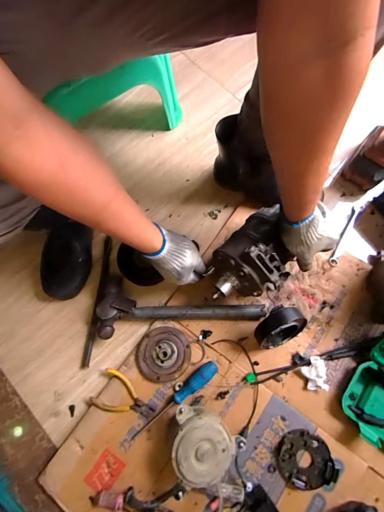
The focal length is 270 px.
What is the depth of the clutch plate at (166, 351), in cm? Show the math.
Opposite edges: (163, 326), (163, 383)
Actual size parallel to the image plane ≈ 11.0 cm
Size in pixels = 383 - 326 = 57 px
Depth = focal length * actual size / size in pixels = 270 * 11.0 / 57 = 52.1 cm
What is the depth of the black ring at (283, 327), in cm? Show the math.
Opposite edges: (258, 344), (300, 310)
Actual size parallel to the image plane ≈ 9.9 cm
Size in pixels = sqrt((300 - 258)^2 + (344 - 310)^2) = 54 px
Depth = focal length * actual size / size in pixels = 270 * 9.9 / 54 = 49.5 cm
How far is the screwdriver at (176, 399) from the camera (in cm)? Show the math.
Opposite edges: (132, 440), (214, 362)
Actual size parallel to the image plane ≈ 20.5 cm
Size in pixels = sqrt((214 - 132)^2 + (440 - 362)^2) = 113 px
Depth = focal length * actual size / size in pixels = 270 * 20.5 / 113 = 49.0 cm
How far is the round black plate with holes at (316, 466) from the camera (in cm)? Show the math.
Opposite edges: (277, 469), (339, 469)
Actual size parallel to the image plane ≈ 11.0 cm
Size in pixels = 339 - 277 = 62 px
Depth = focal length * actual size / size in pixels = 270 * 11.0 / 62 = 47.9 cm
